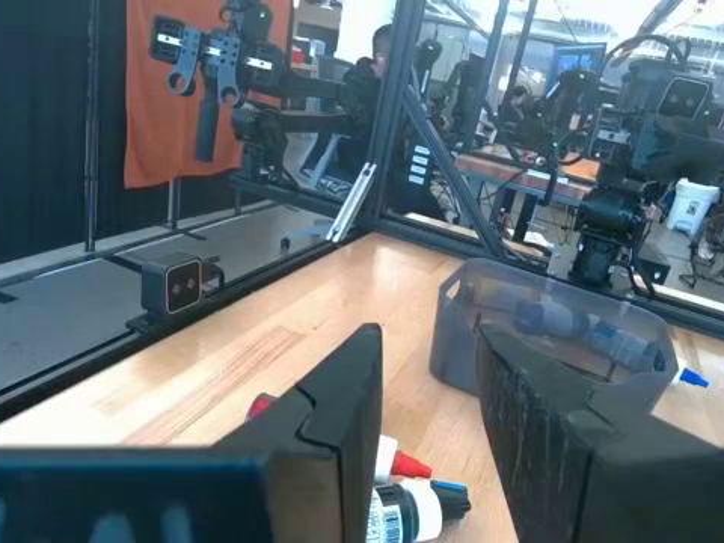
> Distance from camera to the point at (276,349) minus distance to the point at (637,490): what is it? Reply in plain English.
The front-to-back separation from the point at (637,490) back to the point at (276,349) is 37.9 cm.
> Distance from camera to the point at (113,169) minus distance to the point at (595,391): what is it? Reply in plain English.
The front-to-back separation from the point at (595,391) back to the point at (113,169) is 232.0 cm.
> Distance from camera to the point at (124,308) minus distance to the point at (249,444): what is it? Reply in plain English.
The front-to-back separation from the point at (249,444) back to the point at (124,308) is 198.8 cm.
